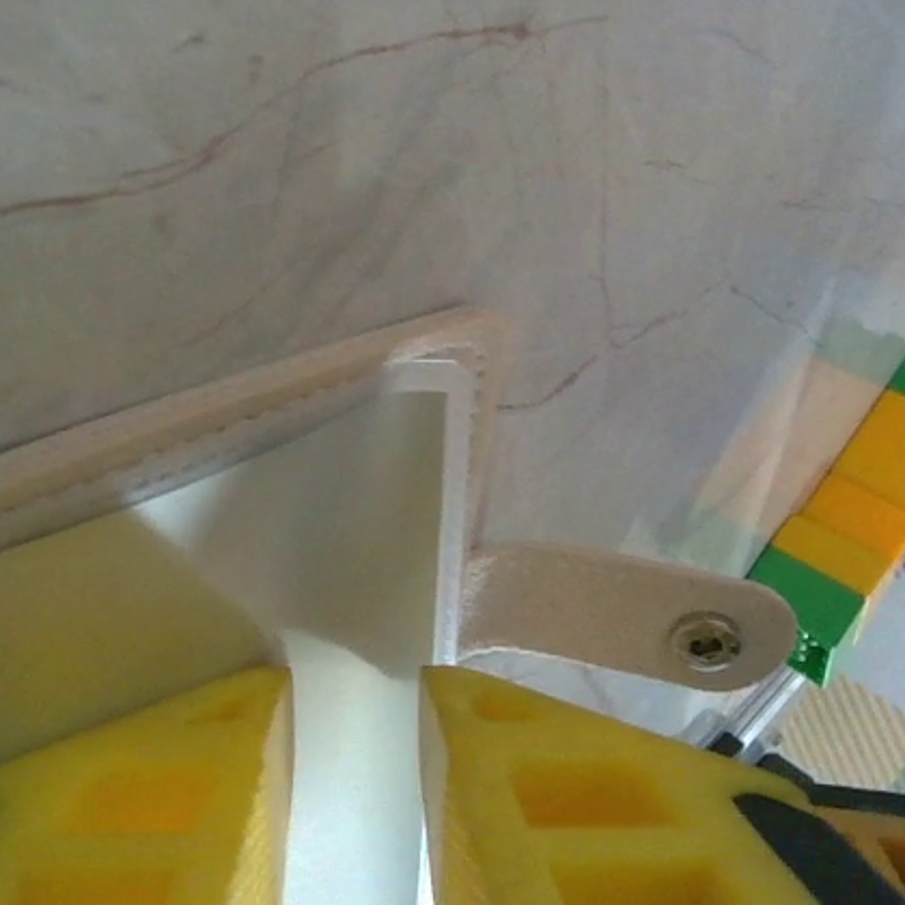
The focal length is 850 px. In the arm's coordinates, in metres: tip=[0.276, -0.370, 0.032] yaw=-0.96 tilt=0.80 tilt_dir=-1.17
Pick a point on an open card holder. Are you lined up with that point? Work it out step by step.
Open card holder: pixel (212, 436)
Going straight down, the gripper lands at: (310, 672)
Offset right in the image ~ -0.007 m
Offset up in the image ~ 0.037 m
Image right, in the arm's axes = (cos(yaw), sin(yaw)) = (cos(-0.96), sin(-0.96)) = (0.574, -0.819)
Image up, in the arm's axes = (-sin(yaw), cos(yaw)) = (0.819, 0.574)
Move = offset right * image right + offset up * image up = -0.007 * (0.574, -0.819) + 0.037 * (0.819, 0.574) = (0.026, 0.027) m
Goal = tip + move = (0.276, -0.370) + (0.026, 0.027) = (0.302, -0.343) m
Length of the move = sqrt(0.026**2 + 0.027**2) = 0.037 m
Lined up (within 0.02 m)? 0.037 >= 0.02, so no
